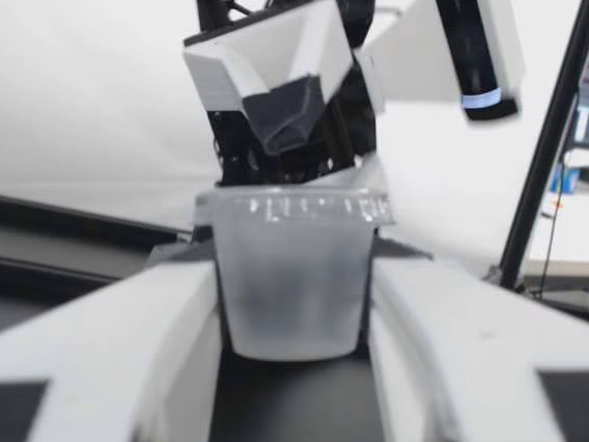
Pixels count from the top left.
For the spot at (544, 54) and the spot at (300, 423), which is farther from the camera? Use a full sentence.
Comparing the spot at (300, 423) and the spot at (544, 54), the more distant object is the spot at (544, 54).
